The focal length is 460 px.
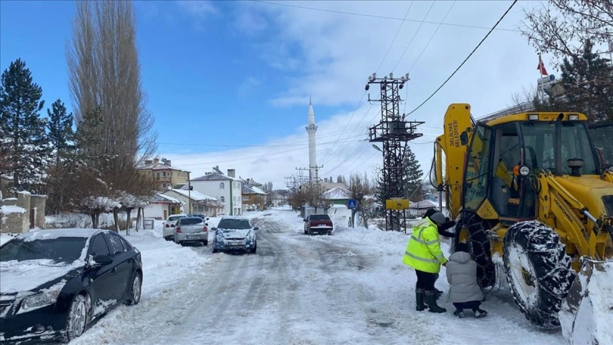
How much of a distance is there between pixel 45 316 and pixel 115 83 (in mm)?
36799

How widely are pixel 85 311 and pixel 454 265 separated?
5482 millimetres

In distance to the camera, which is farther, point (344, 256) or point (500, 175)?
point (344, 256)

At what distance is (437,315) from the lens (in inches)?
286

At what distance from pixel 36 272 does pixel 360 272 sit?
8.22 m

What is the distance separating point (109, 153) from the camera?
3500 cm

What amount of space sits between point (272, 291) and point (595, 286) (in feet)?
21.2

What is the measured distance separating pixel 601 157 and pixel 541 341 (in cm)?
333

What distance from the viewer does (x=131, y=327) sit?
6977mm

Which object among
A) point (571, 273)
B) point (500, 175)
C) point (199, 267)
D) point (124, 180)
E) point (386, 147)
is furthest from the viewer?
point (386, 147)

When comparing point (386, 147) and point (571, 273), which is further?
point (386, 147)

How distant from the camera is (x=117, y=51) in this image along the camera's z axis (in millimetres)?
40312

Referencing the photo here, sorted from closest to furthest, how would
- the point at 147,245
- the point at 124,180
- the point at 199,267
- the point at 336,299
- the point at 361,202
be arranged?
the point at 336,299
the point at 199,267
the point at 147,245
the point at 124,180
the point at 361,202

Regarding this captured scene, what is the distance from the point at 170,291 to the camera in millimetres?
10016

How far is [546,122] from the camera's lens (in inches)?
277

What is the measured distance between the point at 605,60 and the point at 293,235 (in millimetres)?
25322

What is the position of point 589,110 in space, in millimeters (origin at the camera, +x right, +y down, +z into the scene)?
(8808, -1914, 14258)

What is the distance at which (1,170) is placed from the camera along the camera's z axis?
19875 millimetres

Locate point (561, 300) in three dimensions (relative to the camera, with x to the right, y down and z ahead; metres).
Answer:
(3.04, 1.52, 5.45)

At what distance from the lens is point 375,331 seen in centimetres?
646

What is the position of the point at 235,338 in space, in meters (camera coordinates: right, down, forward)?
(-0.97, 2.26, 6.25)

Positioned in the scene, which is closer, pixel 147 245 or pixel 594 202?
pixel 594 202

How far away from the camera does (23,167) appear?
2483cm
